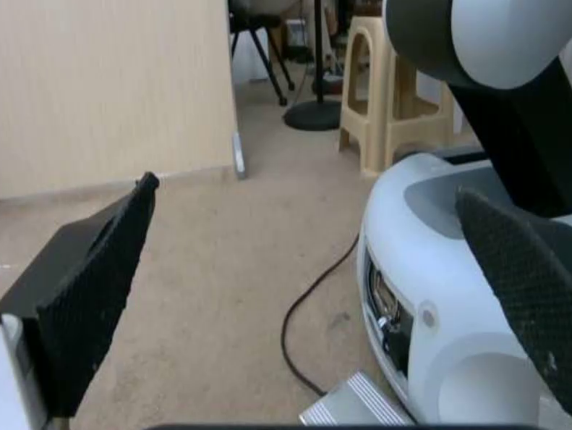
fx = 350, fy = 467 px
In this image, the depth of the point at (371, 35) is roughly 115 centimetres.
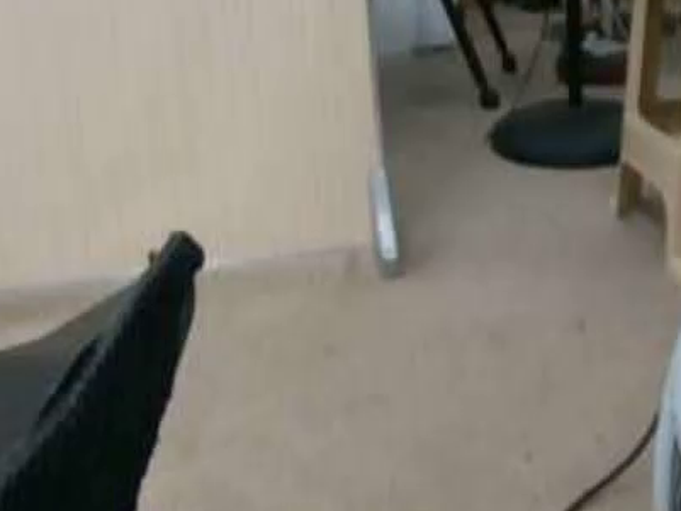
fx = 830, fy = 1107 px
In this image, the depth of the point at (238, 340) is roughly 123 centimetres.
